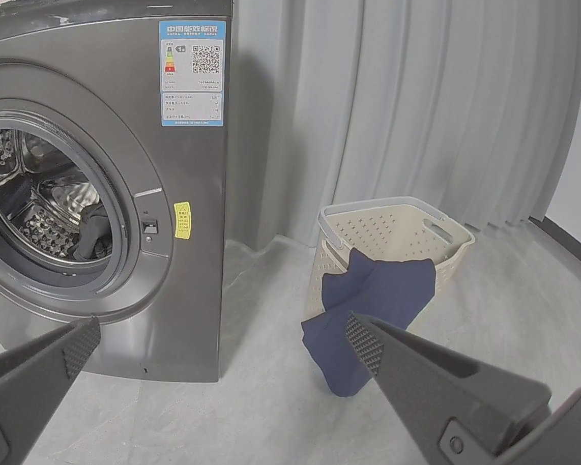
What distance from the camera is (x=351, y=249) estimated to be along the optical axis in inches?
21.43

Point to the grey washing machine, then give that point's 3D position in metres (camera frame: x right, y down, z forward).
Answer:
(137,133), at (-0.161, -0.105, 0.236)

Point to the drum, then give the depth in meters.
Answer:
(45, 199), 0.512 meters

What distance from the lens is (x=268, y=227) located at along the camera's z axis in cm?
101.3

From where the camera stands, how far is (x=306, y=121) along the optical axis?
2.836 feet

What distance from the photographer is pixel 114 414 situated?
454mm

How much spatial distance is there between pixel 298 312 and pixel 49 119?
0.79 m

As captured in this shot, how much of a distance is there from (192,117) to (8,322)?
617mm

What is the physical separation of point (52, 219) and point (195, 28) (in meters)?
0.65

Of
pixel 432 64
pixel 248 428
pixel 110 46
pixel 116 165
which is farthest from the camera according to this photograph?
pixel 432 64

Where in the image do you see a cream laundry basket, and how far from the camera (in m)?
(400,224), 0.844 m

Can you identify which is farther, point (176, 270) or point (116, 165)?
point (176, 270)

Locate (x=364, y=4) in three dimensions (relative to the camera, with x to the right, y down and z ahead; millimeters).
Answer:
(294, -719, 682)

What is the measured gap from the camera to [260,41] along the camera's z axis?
0.64m

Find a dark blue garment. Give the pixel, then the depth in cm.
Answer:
(365, 307), 51.1 cm

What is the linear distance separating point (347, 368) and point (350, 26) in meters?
0.90

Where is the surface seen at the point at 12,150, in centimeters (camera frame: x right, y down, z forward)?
(-68.2, -18.1, 39.9)

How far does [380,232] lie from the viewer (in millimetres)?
833

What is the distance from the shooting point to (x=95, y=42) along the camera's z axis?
0.549 ft

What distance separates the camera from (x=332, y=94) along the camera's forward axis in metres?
0.79

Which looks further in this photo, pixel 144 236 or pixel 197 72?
pixel 144 236
